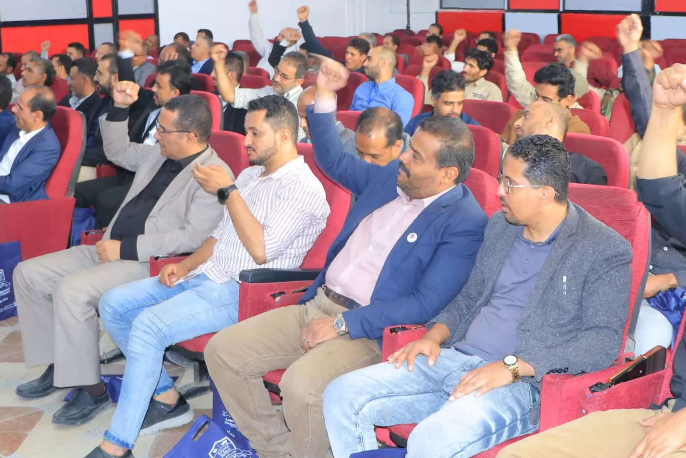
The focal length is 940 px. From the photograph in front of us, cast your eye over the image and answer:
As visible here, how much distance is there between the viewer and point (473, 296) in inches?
112

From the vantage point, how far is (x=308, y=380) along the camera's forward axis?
287 cm

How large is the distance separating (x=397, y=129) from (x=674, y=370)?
4.40 feet

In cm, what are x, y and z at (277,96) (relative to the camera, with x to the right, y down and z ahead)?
(-25, -50, 352)

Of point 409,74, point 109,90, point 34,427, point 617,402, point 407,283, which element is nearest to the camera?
point 617,402

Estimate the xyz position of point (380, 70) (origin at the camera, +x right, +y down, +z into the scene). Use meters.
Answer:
(0.22, -0.94, 5.49)

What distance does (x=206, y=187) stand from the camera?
10.9 ft

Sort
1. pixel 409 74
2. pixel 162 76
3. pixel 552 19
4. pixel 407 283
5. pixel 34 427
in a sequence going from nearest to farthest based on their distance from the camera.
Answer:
pixel 407 283 < pixel 34 427 < pixel 162 76 < pixel 409 74 < pixel 552 19

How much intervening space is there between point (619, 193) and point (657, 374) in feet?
1.90

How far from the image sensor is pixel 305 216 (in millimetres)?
3428

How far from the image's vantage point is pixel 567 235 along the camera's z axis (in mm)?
2636

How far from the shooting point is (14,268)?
452 centimetres

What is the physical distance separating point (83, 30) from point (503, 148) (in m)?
8.85

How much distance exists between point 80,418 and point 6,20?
870cm

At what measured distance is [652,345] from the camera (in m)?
3.04

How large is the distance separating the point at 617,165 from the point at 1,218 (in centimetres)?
294

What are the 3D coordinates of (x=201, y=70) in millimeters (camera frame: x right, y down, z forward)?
(-1241, -1385, 8133)

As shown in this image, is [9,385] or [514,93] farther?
[514,93]

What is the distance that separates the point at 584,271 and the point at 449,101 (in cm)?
213

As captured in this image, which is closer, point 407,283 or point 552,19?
point 407,283

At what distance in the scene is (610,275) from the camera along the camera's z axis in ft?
8.41

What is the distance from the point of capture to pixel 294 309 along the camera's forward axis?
10.7 feet

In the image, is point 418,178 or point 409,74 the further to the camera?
point 409,74
